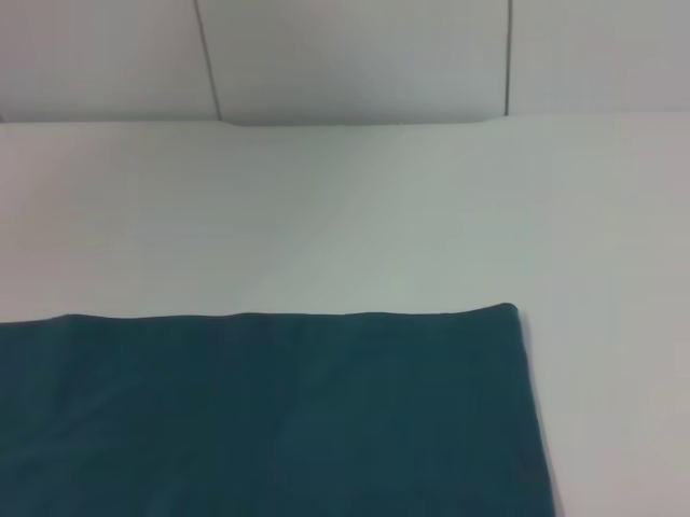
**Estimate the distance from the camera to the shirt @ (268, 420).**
16.4 in

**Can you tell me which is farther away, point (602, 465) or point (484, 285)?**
point (484, 285)

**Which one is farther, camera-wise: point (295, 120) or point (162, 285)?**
point (295, 120)

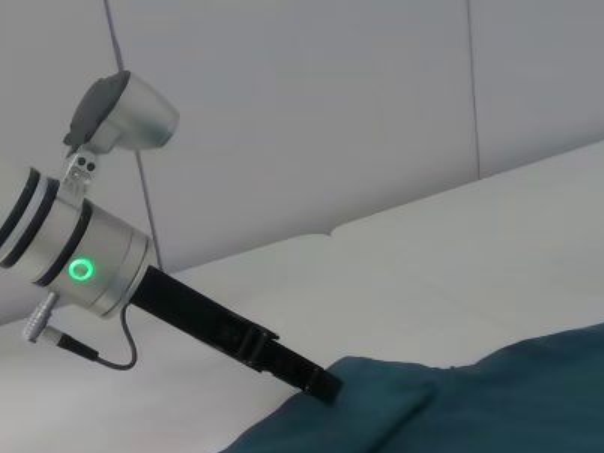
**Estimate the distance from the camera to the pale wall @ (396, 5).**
36.3 in

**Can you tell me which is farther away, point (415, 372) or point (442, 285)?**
point (442, 285)

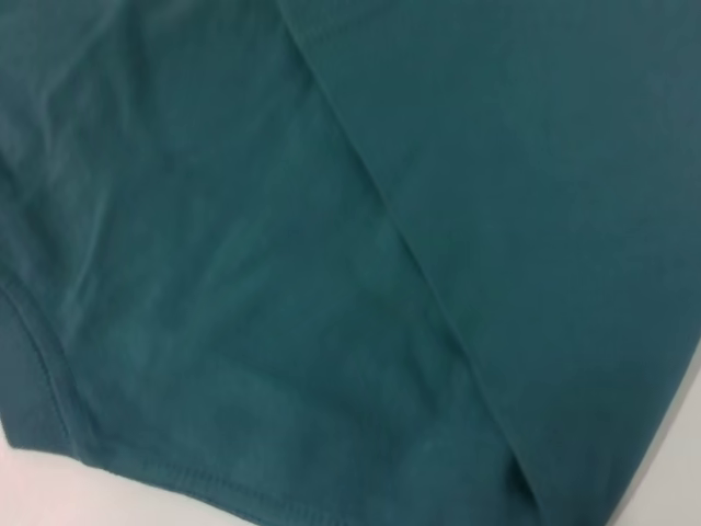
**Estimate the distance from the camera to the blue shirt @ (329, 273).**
8.3 in

